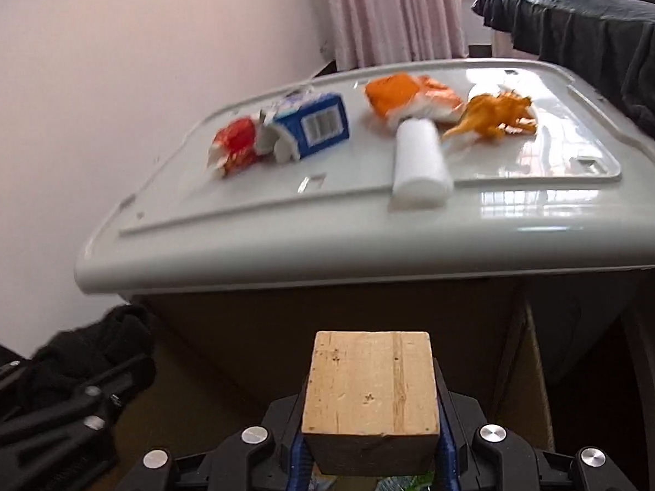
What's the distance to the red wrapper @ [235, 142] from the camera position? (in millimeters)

310 millimeters.

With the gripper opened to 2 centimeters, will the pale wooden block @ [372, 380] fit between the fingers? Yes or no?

No.

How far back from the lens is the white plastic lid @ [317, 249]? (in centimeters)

20.1 centimeters.

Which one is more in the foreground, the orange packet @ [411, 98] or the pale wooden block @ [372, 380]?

The pale wooden block.

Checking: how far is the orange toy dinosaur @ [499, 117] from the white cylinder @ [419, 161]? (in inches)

4.1 inches.

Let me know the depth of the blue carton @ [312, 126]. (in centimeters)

28.3 centimeters.

